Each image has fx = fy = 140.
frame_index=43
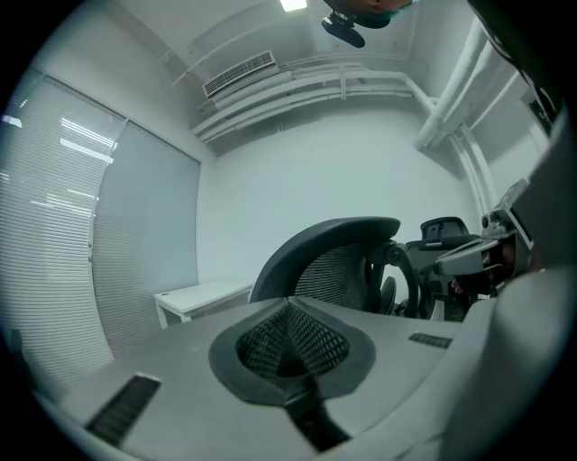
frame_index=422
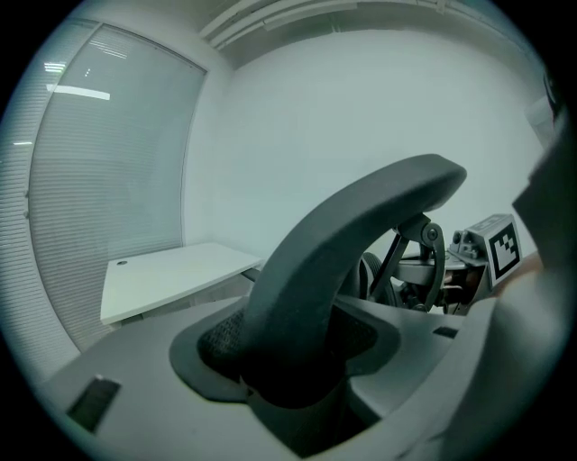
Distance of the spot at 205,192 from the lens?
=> About 1.05 m.
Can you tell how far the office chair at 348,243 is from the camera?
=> About 0.06 m.
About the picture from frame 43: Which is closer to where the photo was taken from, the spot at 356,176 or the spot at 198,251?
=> The spot at 356,176.
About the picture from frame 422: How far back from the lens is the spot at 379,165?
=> About 0.55 m.
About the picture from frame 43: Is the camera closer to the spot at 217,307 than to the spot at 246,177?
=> Yes.
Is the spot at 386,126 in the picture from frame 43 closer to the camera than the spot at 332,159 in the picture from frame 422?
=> No.
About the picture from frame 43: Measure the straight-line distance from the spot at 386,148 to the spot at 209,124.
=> About 2.22 m.
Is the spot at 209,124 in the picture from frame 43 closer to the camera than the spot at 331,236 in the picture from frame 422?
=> No.
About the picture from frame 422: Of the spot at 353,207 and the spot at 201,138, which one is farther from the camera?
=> The spot at 201,138.
